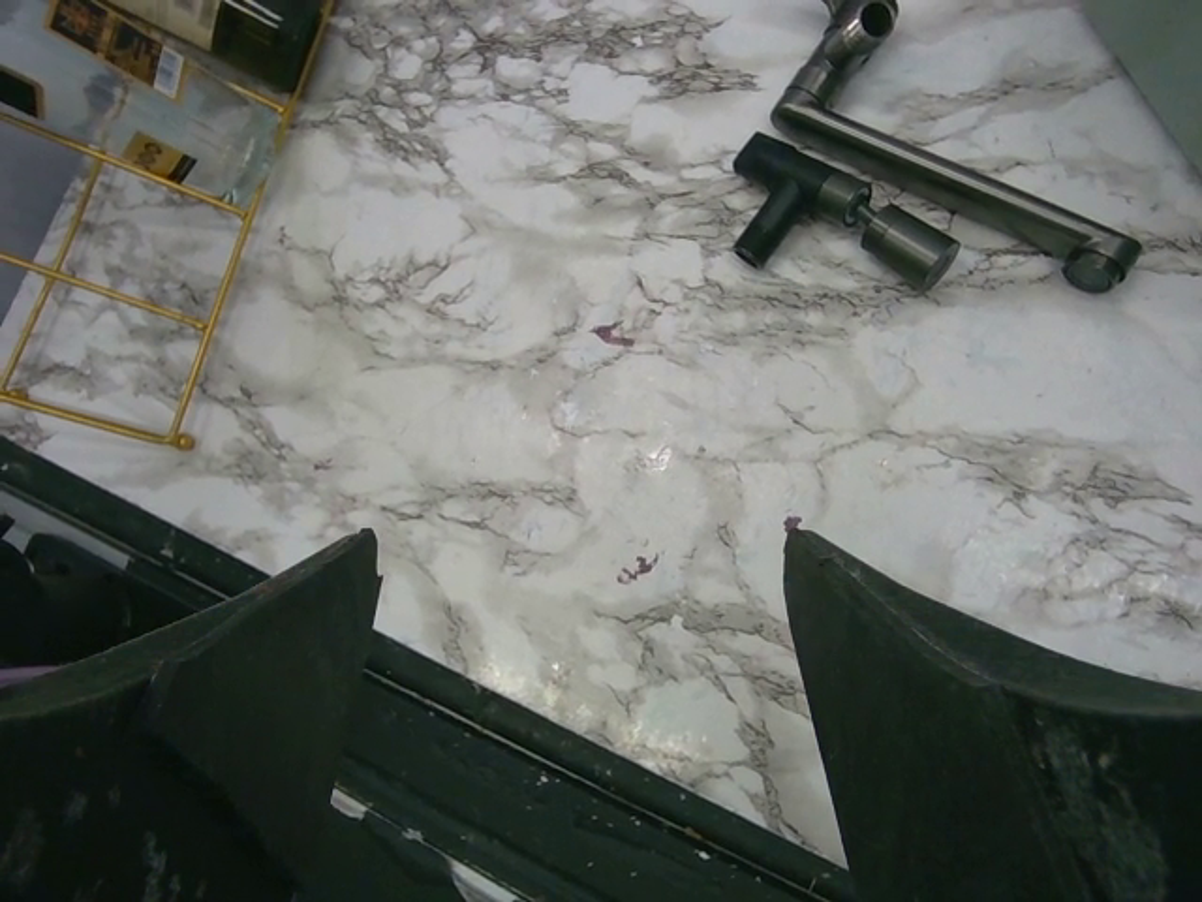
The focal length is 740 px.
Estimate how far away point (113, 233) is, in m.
0.582
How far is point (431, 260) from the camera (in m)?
0.477
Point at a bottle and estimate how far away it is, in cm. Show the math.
Position in the image: (85, 74)
Endpoints: (108, 150), (154, 39)
Size in pixels = sqrt((154 - 108)^2 + (150 - 39)^2) = 120 px
Actual size ≈ 7.7 cm
Depth = focal length * actual size / size in pixels = 740 * 7.7 / 120 = 47.5 cm
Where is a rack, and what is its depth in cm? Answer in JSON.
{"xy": [51, 273], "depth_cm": 55.9}
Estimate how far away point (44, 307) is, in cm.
58.9
